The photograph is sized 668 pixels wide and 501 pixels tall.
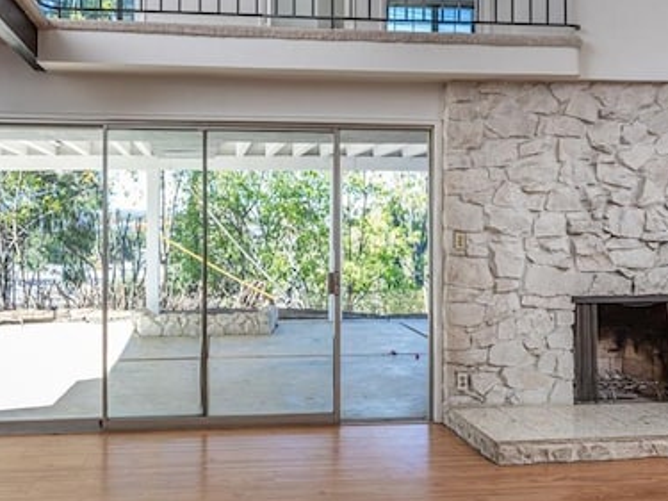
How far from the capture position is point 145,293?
432 centimetres

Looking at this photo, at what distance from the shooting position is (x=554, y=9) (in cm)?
467

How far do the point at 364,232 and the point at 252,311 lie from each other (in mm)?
1193

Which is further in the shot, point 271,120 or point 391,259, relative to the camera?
point 391,259

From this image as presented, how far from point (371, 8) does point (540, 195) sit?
1.83 meters

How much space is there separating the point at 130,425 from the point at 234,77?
250cm

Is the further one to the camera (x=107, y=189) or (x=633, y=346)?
(x=633, y=346)

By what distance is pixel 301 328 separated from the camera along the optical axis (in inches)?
182

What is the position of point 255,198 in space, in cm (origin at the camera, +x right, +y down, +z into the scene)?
(-57, -37, 449)

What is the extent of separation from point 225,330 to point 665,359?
3.27 m

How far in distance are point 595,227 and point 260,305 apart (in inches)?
97.3

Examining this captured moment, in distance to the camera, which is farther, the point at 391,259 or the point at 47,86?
the point at 391,259

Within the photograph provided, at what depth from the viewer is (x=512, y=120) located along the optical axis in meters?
4.61

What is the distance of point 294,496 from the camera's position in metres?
3.19

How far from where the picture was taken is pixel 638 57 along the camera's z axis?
4.64 metres

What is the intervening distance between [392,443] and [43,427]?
237cm

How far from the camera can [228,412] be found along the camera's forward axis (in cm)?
436

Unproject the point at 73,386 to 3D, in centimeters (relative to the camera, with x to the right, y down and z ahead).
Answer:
(-203, 106, 466)

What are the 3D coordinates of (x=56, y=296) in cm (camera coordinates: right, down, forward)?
(-220, 37, 474)

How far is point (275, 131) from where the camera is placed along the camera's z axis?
14.5ft

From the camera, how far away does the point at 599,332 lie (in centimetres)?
490
